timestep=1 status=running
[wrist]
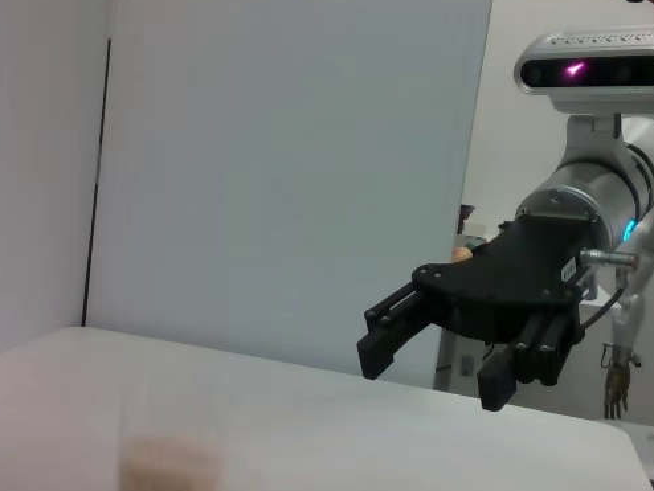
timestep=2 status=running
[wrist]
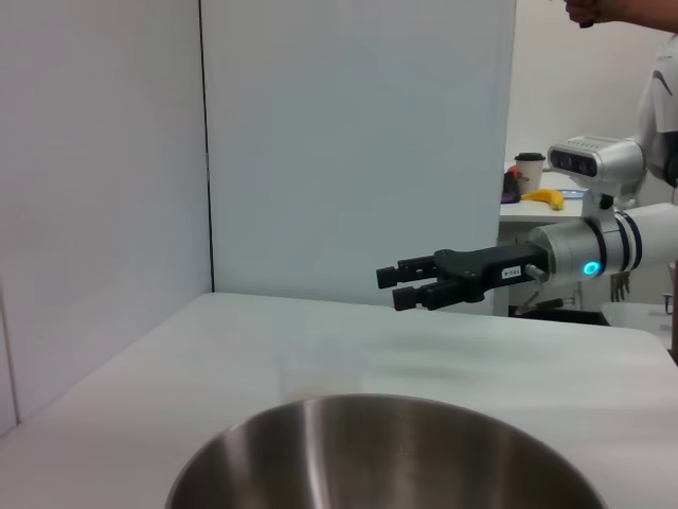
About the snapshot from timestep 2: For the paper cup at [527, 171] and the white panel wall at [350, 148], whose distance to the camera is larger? It's the paper cup.
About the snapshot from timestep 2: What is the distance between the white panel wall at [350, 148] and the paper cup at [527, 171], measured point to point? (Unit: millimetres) About 1283 mm.
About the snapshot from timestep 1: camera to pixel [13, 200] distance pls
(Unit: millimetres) Depth: 753 mm.
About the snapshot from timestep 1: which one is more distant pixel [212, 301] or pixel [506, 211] Pixel [506, 211] is more distant.
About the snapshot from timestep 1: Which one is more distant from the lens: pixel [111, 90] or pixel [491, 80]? Pixel [491, 80] is more distant.
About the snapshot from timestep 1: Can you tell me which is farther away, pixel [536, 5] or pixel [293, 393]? Pixel [536, 5] lies farther out.
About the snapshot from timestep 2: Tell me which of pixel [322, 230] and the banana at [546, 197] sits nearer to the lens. That would be pixel [322, 230].
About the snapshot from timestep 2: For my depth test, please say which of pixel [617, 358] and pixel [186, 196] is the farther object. Farther: pixel [186, 196]
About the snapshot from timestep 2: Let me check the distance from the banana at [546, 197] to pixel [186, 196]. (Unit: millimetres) I'd say 1333 mm.
